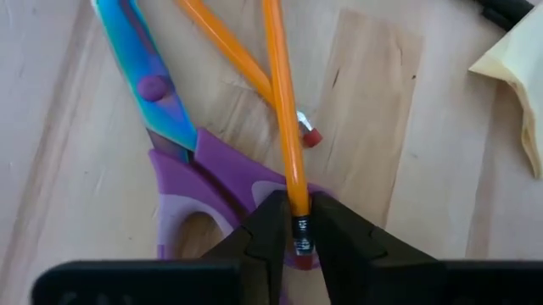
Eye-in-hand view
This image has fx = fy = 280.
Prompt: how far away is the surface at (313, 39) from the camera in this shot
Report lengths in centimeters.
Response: Roughly 11.8 centimeters

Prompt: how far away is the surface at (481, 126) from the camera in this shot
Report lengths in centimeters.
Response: Roughly 13.2 centimeters

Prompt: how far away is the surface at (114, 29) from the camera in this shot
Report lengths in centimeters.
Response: Roughly 9.9 centimeters

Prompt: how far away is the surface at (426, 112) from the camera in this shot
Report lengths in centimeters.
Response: Roughly 12.7 centimeters

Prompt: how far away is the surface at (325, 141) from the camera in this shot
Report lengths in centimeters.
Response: Roughly 11.8 centimeters

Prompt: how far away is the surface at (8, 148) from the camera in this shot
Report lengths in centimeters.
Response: Roughly 9.7 centimeters

